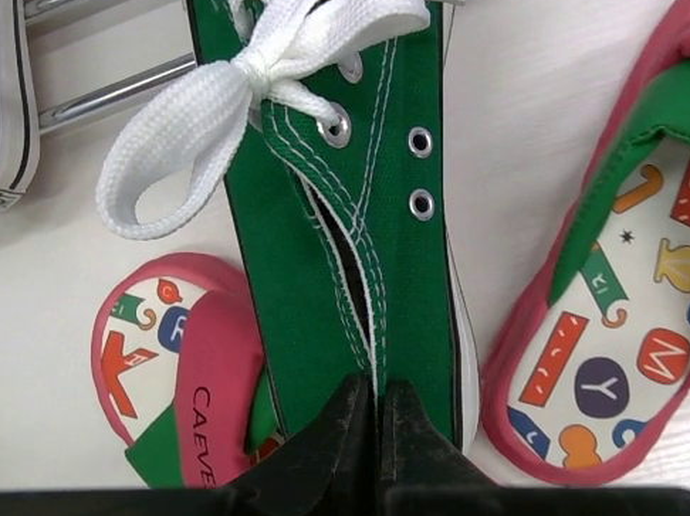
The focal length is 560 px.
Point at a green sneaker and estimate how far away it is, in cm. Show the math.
Location: (332, 180)
Edge pixels: (102, 214), (443, 214)
Apparent span = 443 - 102 = 341 px
Physical span: about 7.9 cm
Distance = focal length * physical span / apparent span = 560 * 7.9 / 341 = 13.0 cm
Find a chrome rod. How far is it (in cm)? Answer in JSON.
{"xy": [128, 92], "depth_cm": 30.2}
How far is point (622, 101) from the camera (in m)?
0.263
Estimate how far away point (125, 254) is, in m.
0.305
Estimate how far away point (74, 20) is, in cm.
30.7
